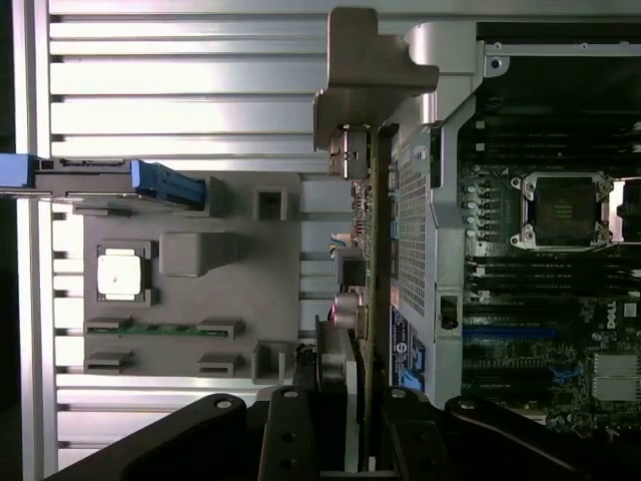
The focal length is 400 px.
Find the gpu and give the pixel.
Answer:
[377, 252]

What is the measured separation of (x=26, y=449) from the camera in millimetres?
409

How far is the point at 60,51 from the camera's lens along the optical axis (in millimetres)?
397

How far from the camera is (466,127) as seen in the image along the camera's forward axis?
370 millimetres

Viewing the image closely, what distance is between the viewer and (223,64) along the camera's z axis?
15.51 inches

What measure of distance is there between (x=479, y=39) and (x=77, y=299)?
42.4 cm

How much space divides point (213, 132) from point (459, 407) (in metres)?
0.363

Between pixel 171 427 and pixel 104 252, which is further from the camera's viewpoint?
pixel 104 252

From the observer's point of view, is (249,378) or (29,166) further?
(249,378)

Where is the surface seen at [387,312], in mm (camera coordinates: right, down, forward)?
(65, 65, 383)

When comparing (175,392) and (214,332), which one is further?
(175,392)

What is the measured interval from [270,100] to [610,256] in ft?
1.192

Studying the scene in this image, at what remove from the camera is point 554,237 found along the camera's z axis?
37.4 cm

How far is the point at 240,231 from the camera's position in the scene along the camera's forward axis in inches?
15.50

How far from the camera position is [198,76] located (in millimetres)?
395

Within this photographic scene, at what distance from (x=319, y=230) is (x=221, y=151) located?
127mm

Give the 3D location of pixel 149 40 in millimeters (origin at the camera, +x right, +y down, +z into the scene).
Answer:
(-172, -207, 395)

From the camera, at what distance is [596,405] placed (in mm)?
380
